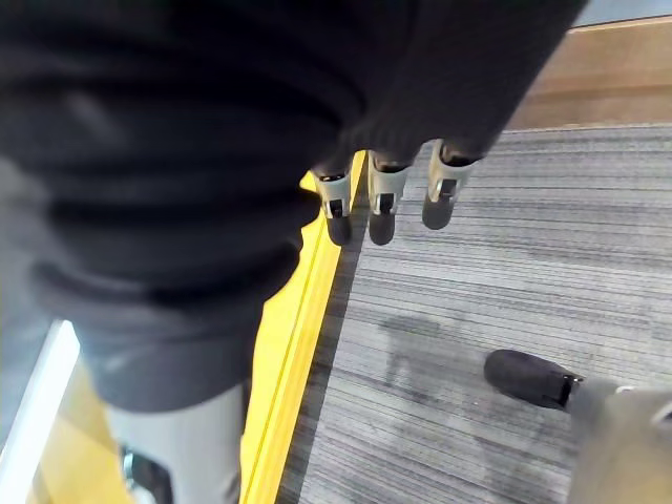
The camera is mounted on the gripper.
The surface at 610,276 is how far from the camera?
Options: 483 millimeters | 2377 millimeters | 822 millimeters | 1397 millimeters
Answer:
483 millimeters
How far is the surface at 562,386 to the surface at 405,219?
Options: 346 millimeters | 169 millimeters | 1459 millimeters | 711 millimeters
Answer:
346 millimeters
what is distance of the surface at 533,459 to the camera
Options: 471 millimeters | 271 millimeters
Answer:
471 millimeters
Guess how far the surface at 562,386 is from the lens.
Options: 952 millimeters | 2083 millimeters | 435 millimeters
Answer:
435 millimeters
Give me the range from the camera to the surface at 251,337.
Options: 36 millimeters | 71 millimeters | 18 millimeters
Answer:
71 millimeters
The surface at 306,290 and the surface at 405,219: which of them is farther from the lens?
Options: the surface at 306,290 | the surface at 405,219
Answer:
the surface at 405,219
